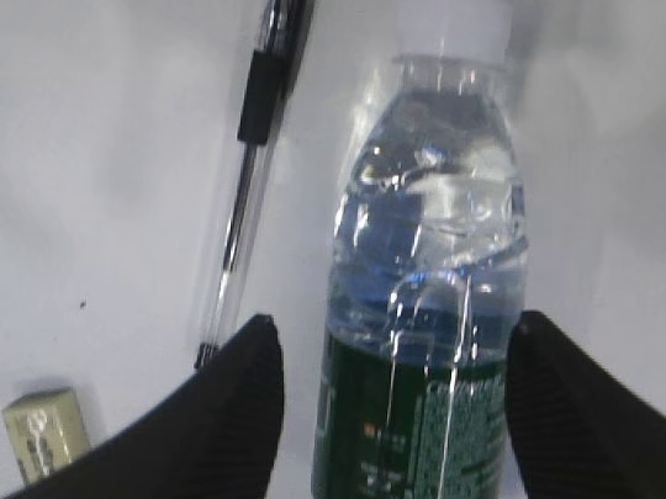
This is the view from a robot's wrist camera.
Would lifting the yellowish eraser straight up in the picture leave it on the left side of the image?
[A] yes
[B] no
[A]
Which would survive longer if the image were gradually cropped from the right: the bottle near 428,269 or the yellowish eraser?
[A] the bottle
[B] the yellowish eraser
[B]
